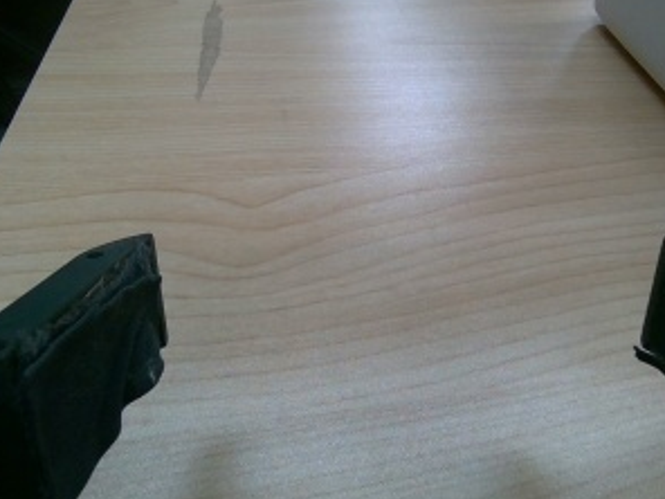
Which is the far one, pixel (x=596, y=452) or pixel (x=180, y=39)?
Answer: pixel (x=180, y=39)
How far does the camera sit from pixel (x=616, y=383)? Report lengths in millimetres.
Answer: 124
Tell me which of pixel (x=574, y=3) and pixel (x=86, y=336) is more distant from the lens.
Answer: pixel (x=574, y=3)
